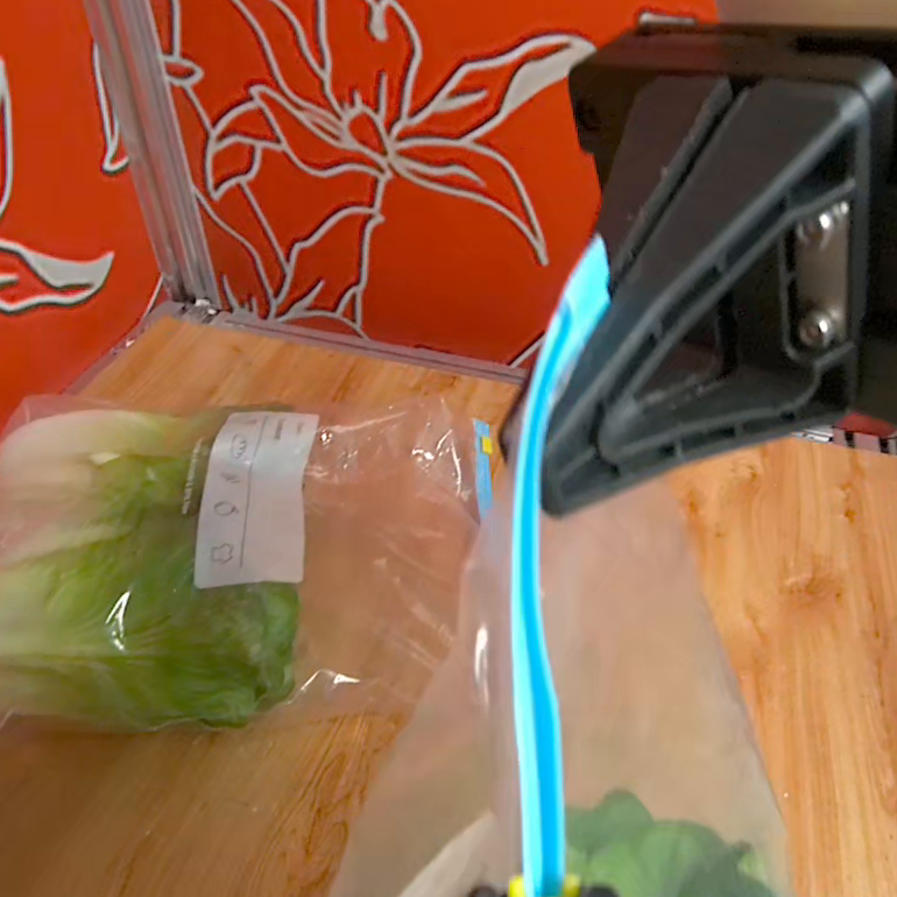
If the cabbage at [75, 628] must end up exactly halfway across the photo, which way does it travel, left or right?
right
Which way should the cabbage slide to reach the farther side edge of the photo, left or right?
right
